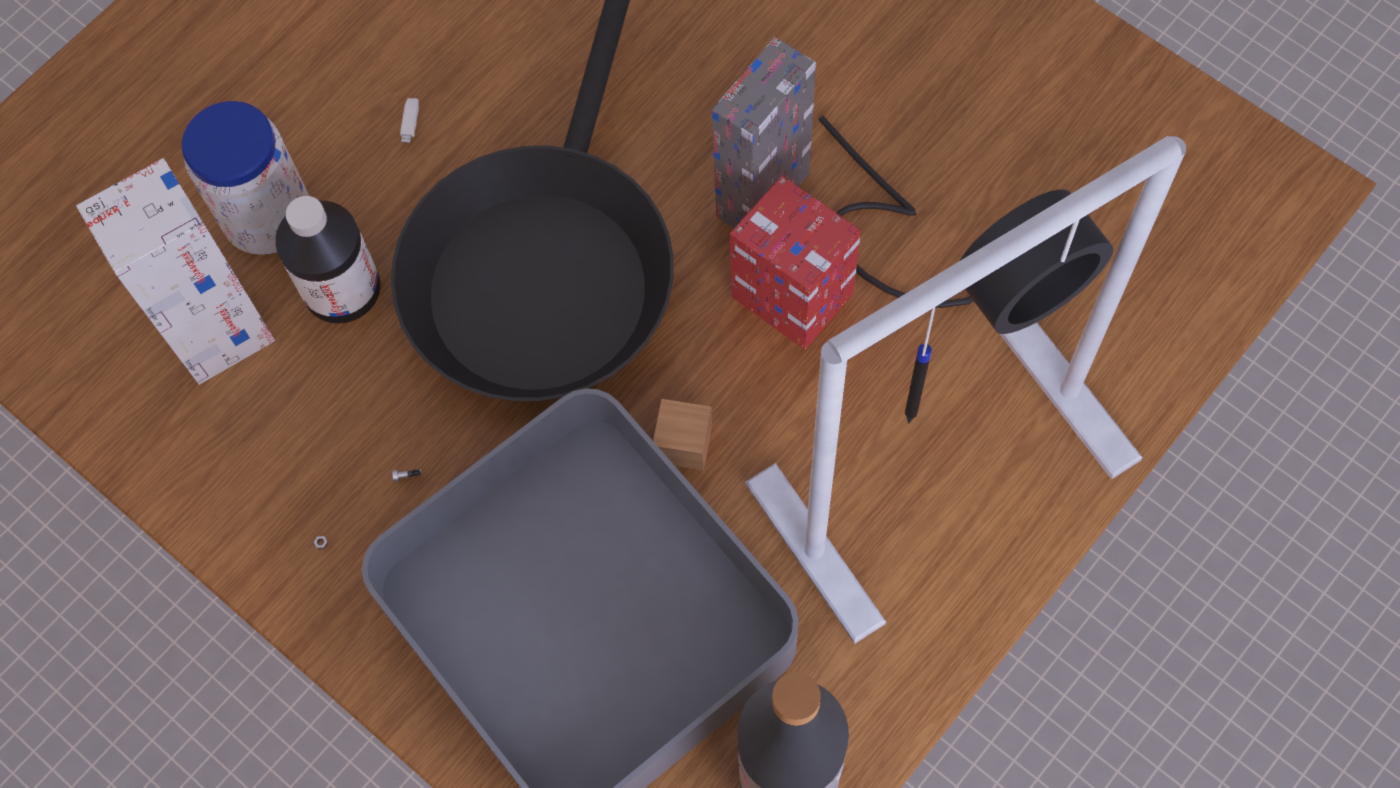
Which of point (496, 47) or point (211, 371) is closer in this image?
point (211, 371)

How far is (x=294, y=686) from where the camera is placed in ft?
7.679

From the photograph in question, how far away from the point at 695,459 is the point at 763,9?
455mm

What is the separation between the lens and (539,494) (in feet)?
4.903

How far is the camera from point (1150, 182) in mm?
1165

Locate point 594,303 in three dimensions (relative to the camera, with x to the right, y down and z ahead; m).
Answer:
(-0.091, -0.078, 1.557)

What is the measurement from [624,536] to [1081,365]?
0.393m

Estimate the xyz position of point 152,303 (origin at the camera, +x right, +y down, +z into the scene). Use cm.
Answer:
(-42.5, -7.0, 140.1)

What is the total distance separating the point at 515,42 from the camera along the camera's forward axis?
166.3 cm

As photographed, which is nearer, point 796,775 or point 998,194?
point 796,775

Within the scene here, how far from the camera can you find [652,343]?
154.6cm

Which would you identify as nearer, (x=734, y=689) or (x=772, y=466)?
(x=734, y=689)

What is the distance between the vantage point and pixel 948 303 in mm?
1546

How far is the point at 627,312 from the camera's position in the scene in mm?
1553

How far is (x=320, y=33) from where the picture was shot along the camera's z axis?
5.489ft

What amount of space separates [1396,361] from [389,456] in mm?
1544

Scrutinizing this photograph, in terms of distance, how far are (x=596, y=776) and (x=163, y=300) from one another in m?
0.501
